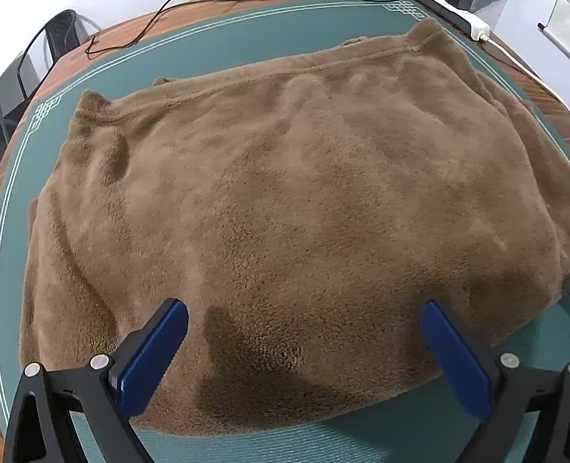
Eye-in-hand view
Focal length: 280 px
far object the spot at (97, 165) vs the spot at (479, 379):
the spot at (97, 165)
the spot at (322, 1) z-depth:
371 millimetres
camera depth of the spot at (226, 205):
169 millimetres
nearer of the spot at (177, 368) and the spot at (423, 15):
the spot at (177, 368)
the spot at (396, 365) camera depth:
131 millimetres
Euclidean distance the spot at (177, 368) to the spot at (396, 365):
117 millimetres
